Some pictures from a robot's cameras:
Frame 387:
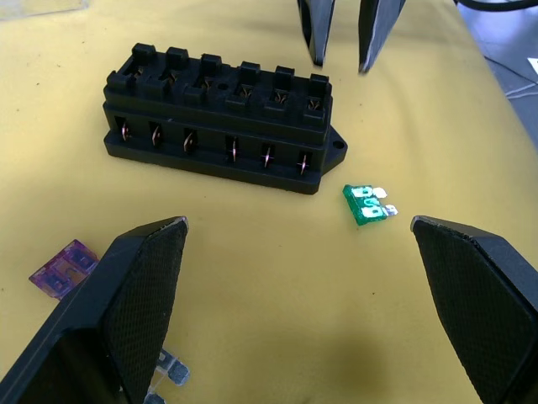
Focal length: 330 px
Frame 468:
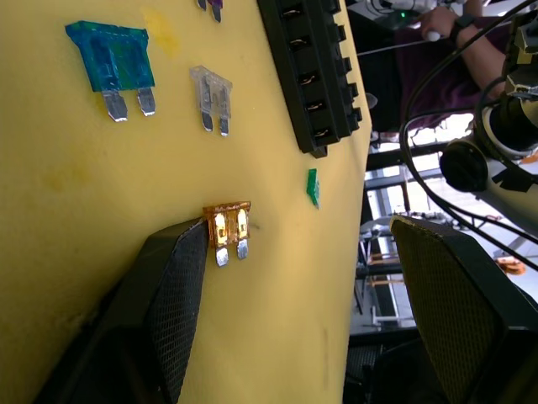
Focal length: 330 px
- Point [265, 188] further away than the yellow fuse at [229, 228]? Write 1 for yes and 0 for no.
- 1
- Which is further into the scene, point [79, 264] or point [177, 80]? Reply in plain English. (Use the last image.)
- That's point [177, 80].
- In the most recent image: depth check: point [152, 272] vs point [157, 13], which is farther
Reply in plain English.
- Point [157, 13] is further.
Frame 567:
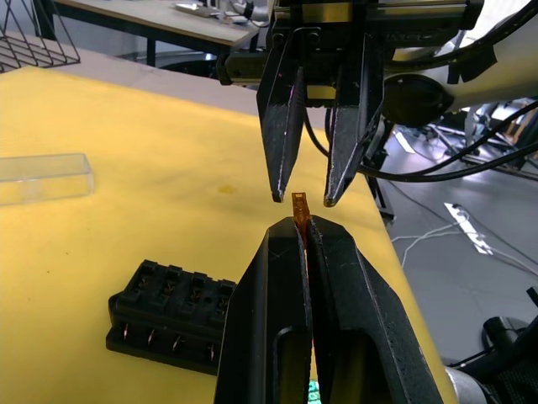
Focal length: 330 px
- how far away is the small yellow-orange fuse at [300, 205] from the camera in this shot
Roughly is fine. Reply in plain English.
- The small yellow-orange fuse at [300, 205] sits about 9 cm away.
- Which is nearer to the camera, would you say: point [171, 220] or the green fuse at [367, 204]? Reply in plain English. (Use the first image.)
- It's point [171, 220].
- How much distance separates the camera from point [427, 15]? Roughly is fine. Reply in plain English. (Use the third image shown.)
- About 12 cm.
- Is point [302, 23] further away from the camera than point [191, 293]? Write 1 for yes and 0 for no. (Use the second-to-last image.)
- 1
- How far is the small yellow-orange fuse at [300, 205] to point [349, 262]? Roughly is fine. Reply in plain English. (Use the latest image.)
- Looks like 3 cm.
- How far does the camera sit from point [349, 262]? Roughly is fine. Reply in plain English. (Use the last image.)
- That's 7 cm.
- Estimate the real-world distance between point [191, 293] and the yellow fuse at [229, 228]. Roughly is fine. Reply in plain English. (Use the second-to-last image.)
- It comes to 3 cm.
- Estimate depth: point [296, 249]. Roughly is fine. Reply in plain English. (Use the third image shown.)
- The camera is 7 cm from point [296, 249].
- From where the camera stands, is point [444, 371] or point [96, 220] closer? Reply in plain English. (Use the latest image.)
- Point [444, 371] is the nearer one.
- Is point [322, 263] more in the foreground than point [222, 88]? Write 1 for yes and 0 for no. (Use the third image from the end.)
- 1
